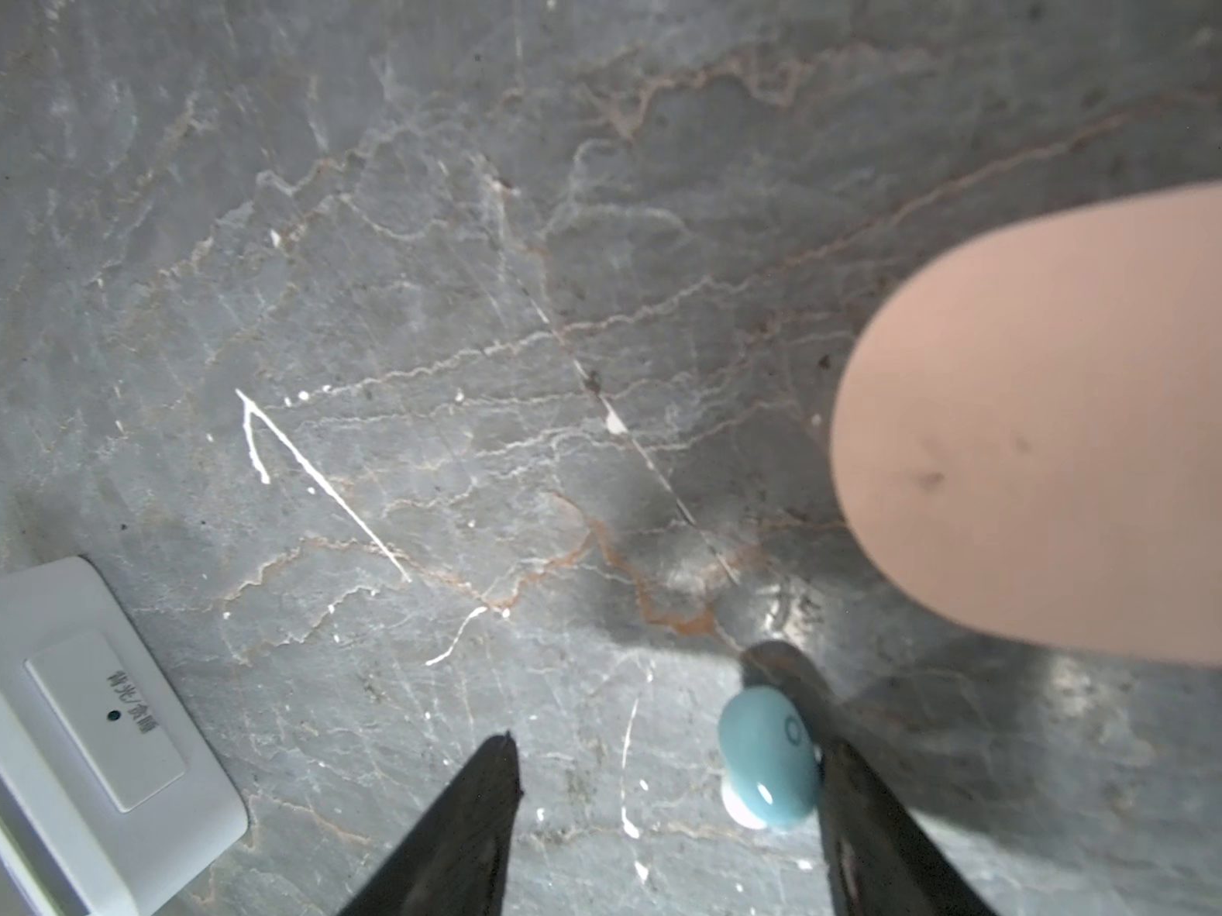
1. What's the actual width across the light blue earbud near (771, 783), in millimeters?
16 mm
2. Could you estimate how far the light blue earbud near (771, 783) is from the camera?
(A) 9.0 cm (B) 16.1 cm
A
